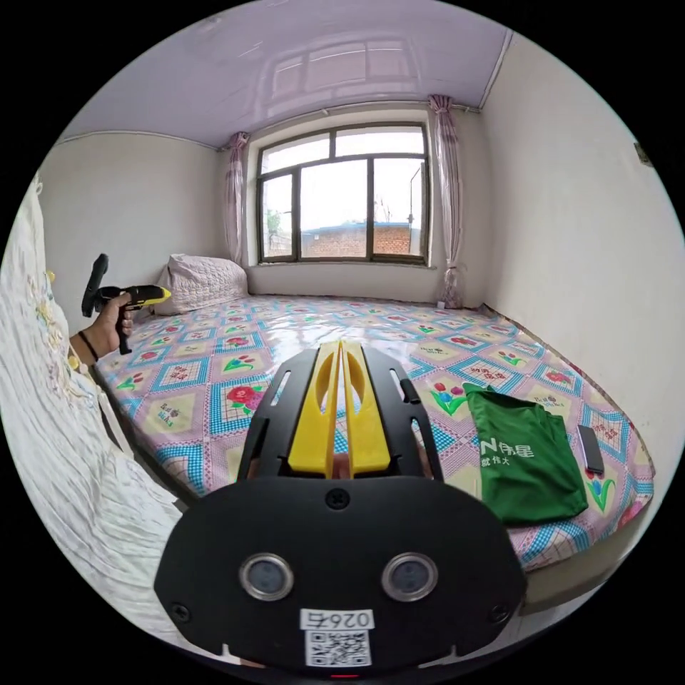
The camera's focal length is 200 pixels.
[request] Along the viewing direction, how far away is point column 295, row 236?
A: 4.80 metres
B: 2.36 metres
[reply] B
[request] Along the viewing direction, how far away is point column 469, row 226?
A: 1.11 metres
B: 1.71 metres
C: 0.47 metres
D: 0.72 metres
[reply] B
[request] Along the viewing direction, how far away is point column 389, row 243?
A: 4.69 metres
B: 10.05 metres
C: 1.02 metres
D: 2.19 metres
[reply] D
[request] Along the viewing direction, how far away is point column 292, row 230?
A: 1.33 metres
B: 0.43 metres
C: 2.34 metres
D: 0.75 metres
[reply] C
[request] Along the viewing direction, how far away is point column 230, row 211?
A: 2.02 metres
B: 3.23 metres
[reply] A
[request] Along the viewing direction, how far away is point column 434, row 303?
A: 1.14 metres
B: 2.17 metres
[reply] B
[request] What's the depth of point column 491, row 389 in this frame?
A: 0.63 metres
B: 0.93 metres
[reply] A
